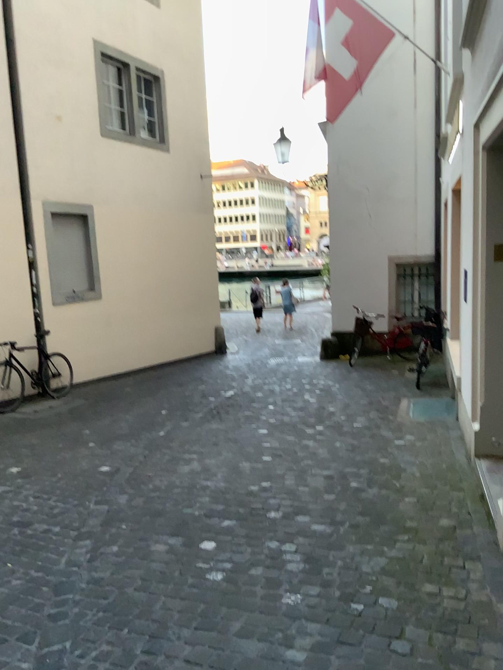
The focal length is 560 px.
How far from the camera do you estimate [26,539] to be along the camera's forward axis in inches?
131

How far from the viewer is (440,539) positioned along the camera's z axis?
2965mm

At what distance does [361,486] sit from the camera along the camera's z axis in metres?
3.80

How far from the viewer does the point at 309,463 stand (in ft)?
14.3

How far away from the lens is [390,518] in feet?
10.7

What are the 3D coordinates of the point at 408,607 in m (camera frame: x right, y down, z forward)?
(0.67, 1.18, 2.34)

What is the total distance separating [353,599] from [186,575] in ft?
2.71

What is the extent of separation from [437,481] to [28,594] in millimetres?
2619

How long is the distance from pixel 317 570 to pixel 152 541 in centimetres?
99

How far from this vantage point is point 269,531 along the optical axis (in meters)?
3.17

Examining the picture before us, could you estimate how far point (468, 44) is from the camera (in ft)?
11.9

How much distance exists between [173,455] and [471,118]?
3489 millimetres

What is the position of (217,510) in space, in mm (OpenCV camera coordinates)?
(-209, 1161, 3531)

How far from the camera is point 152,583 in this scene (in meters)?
2.69

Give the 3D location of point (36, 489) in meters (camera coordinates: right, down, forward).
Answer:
(-1.59, 1.20, 4.13)

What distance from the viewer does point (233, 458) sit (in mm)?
4594
